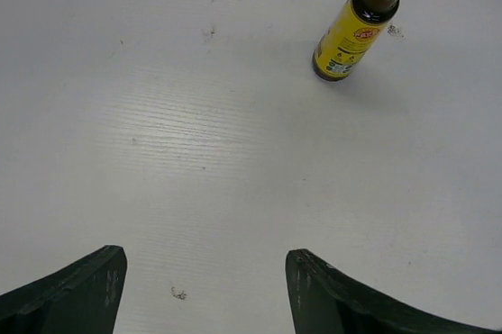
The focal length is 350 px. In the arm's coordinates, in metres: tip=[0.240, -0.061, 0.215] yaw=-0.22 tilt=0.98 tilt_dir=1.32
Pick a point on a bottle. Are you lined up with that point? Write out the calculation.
Bottle: pixel (366, 14)
Where the gripper would land, going straight down: (201, 251)
Gap right in the picture ≈ 0.122 m
Gap up in the picture ≈ 0.180 m
Picture right, in the arm's axes = (cos(yaw), sin(yaw)) = (cos(-0.22), sin(-0.22)) = (0.976, -0.218)
Picture up, in the arm's axes = (-sin(yaw), cos(yaw)) = (0.218, 0.976)
Move = gap right × picture right + gap up × picture up = 0.122 × (0.976, -0.218) + 0.180 × (0.218, 0.976) = (0.158, 0.149) m
Goal = tip + move = (0.240, -0.061) + (0.158, 0.149) = (0.398, 0.088) m
Length of the move = √(0.158² + 0.149²) = 0.217 m
Lined up (within 0.02 m)? 0.217 ≥ 0.02, so no
